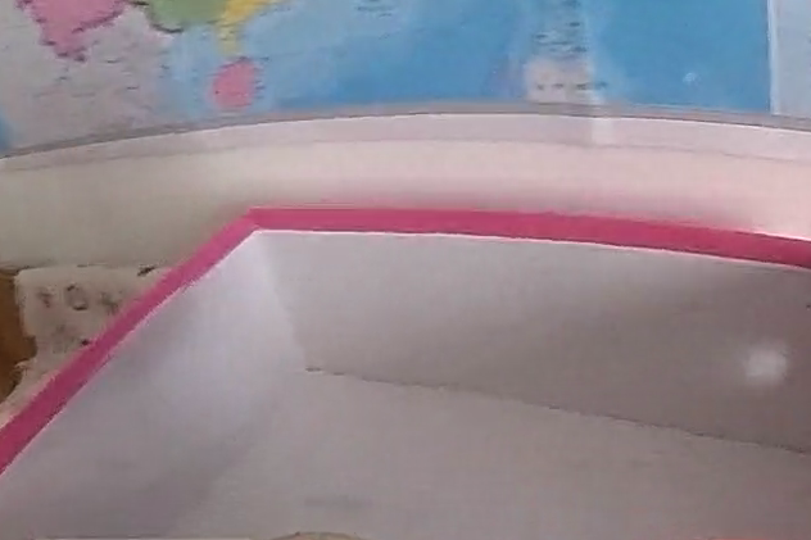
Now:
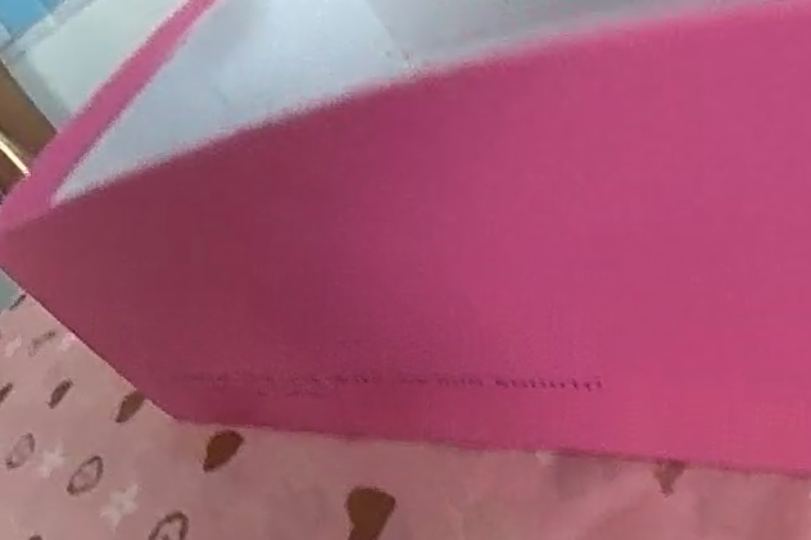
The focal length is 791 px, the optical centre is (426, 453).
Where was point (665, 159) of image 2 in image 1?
out of view
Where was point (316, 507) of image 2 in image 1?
out of view
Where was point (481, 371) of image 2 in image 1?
out of view
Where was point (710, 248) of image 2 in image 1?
out of view
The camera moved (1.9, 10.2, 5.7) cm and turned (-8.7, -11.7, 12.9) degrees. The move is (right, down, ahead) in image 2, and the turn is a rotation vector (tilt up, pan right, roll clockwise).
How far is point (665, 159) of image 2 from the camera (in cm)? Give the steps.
Match in image 1: out of view, so can't triangulate
Depth: about 10.2 cm
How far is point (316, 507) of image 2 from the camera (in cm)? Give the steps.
Match in image 1: out of view, so can't triangulate
Depth: about 22.4 cm
